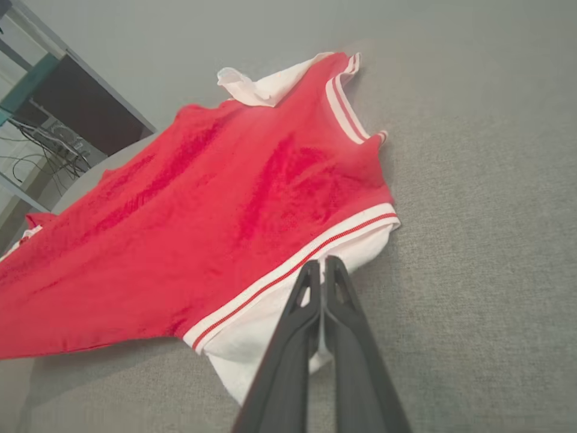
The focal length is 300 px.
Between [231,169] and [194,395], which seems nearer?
[194,395]

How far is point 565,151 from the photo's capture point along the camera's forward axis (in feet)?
0.497

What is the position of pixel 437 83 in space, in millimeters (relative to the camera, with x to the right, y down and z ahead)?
(122, -109, 230)

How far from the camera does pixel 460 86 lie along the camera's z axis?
8.54 inches

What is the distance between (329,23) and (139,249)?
0.562 metres

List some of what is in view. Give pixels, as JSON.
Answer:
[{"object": "white sleeve", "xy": [271, 325]}]

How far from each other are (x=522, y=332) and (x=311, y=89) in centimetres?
26.5

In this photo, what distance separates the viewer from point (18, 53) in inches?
43.32

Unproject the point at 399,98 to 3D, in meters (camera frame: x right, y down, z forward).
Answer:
(0.094, -0.101, 0.242)

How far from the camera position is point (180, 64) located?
0.685m

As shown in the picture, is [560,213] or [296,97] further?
[296,97]

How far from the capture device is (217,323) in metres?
0.182

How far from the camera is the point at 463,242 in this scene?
15.4 centimetres

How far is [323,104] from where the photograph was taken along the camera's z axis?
10.39 inches

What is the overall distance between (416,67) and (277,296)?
0.774 feet

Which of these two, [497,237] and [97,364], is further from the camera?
[97,364]

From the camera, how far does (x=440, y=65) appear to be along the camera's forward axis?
243mm
